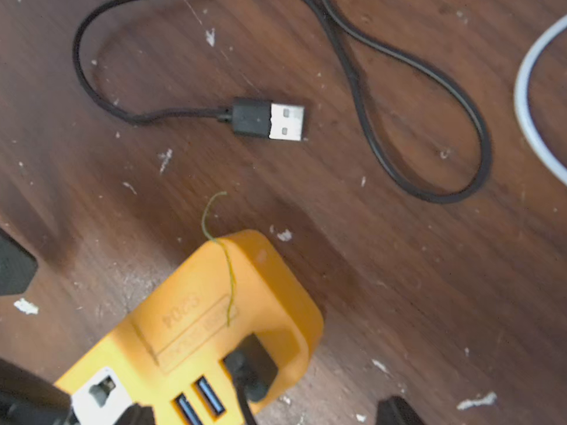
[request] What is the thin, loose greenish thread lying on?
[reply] The thread is lying partly across the top of the orange power strip.
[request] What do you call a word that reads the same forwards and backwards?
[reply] It is called a palindrome.
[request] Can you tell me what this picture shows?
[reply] It shows an orange power strip with USB ports and a black USB cable on a scuffed brown wooden surface.
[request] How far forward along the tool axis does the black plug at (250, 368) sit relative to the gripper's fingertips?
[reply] 0.020 metres
